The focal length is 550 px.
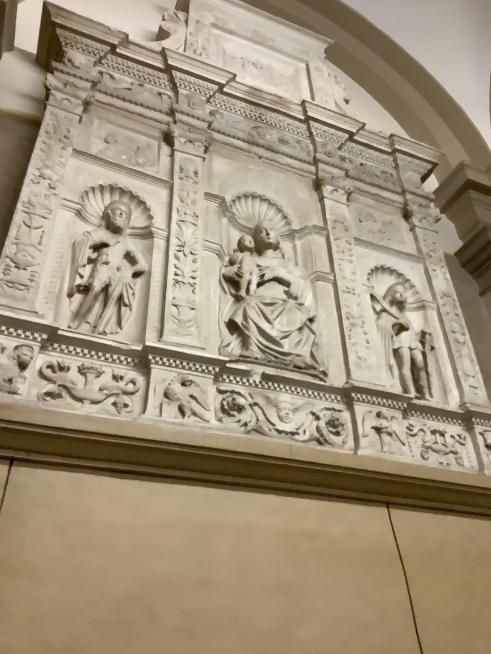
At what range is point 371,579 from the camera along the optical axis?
170 centimetres

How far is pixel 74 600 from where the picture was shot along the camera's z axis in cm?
135

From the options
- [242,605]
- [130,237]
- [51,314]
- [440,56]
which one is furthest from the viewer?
[440,56]

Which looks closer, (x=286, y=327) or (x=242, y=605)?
(x=242, y=605)

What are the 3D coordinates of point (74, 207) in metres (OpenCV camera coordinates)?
(-0.67, -0.46, 2.15)

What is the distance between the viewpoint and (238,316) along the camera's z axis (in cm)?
218

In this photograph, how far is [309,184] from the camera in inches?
115

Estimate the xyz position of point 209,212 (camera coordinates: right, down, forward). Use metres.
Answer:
(-0.16, -0.50, 2.46)

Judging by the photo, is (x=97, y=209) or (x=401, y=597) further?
(x=97, y=209)

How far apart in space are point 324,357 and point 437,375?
604 mm

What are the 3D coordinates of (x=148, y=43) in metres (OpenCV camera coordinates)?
(-0.50, -1.44, 2.83)

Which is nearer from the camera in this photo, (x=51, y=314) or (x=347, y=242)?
(x=51, y=314)

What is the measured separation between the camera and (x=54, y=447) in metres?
1.50

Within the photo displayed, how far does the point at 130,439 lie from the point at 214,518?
1.11 ft

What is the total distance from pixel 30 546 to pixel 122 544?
0.75 feet

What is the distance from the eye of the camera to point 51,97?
237 centimetres

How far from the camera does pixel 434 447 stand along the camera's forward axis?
7.09 ft

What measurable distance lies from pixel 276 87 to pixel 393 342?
1720 mm

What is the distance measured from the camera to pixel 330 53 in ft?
13.4

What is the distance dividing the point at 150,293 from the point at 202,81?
1.41m

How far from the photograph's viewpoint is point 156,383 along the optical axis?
1.81 meters

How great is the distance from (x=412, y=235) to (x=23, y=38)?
2294 mm

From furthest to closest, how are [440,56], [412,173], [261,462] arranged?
[440,56], [412,173], [261,462]
